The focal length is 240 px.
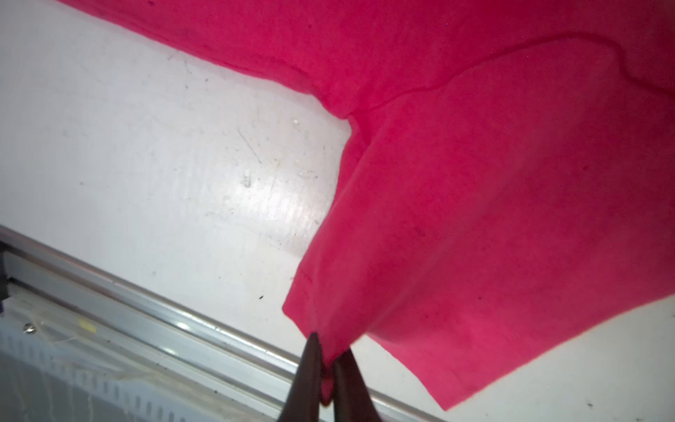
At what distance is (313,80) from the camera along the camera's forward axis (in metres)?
0.109

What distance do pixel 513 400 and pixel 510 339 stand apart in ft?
0.152

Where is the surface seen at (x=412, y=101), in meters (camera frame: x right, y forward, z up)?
(0.038, 0.103, 0.044)

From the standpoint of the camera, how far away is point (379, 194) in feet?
0.366

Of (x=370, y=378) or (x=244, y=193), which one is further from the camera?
(x=370, y=378)

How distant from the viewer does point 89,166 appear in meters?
0.152

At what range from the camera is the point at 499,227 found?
0.115 metres

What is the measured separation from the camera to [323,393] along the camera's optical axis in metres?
0.076

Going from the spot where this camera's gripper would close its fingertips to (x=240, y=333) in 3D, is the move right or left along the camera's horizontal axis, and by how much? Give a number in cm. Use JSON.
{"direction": "left", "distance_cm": 5.9}

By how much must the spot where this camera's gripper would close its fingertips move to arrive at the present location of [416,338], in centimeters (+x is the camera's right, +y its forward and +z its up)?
(5.4, 4.4, -2.0)

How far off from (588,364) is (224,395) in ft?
0.791

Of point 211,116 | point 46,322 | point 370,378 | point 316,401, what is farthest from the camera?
point 46,322

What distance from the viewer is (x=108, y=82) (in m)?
0.134

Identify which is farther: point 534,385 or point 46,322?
point 46,322

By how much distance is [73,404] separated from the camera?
226 millimetres

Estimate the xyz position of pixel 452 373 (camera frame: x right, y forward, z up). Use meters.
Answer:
(0.077, 0.143, -0.093)

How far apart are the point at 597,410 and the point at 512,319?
0.078 m

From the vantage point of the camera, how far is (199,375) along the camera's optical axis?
0.617 ft

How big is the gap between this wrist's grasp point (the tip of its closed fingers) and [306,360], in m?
0.020

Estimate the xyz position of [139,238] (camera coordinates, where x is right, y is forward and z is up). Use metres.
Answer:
(-0.127, 0.161, -0.019)

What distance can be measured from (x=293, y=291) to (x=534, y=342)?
0.451ft

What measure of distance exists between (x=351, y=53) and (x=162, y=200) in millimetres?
137

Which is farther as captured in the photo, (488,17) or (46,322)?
(46,322)

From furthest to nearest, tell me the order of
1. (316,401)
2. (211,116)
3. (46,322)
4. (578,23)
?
(46,322), (211,116), (578,23), (316,401)

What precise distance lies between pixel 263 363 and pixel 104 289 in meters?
0.133

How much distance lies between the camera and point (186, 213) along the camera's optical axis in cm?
14.9

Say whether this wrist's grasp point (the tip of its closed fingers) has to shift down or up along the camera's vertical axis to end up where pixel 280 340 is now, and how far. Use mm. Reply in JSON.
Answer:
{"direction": "down", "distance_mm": 35}
